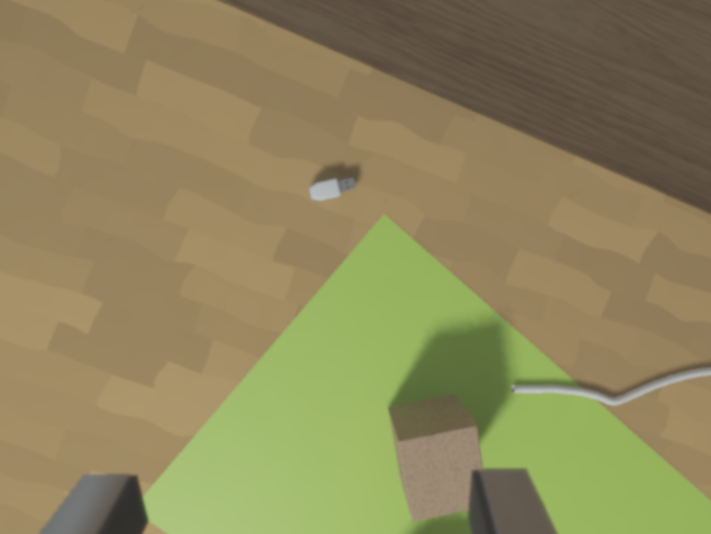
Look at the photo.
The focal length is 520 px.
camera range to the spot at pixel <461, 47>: 104.0 cm
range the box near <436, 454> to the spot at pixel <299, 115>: 25.9 cm
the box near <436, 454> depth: 35.3 cm
